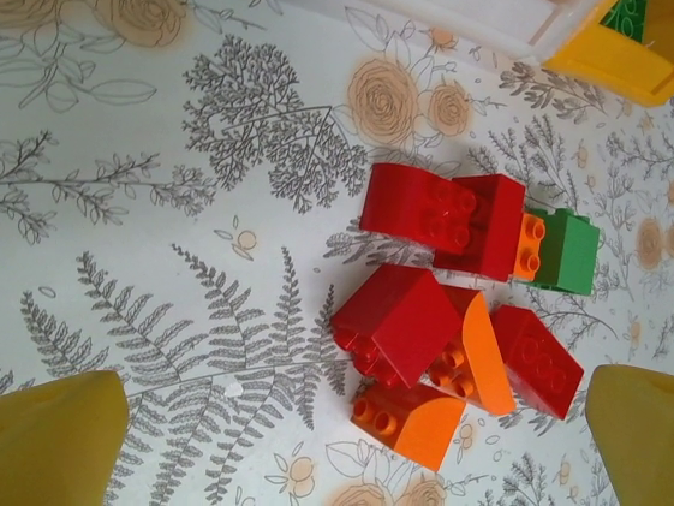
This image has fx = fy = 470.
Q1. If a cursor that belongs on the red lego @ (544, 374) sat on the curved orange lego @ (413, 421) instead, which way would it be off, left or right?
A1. left

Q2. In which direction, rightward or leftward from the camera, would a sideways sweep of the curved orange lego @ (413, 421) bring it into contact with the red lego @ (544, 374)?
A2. rightward

